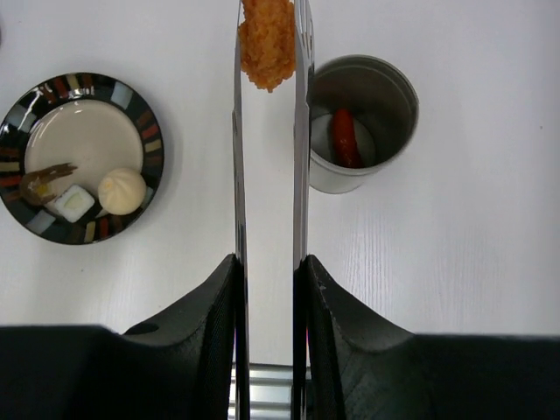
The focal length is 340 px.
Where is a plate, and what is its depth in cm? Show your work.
Location: (84, 120)
Edge pixels: (81, 73), (81, 243)
Span in pixels = 243 - 73 = 170 px
True span ~ 22.1 cm
Depth = focal length * true span / span in pixels = 340 * 22.1 / 170 = 44.2 cm
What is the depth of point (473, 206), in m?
0.437
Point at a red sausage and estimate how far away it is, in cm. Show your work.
Location: (348, 157)
Edge pixels: (333, 142), (354, 137)
Span in pixels = sqrt((354 - 333)**2 + (142 - 137)**2) = 22 px
True span ~ 2.6 cm
Depth = focal length * true span / span in pixels = 340 * 2.6 / 22 = 40.2 cm
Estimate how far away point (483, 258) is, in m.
0.433
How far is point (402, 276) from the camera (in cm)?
43.5
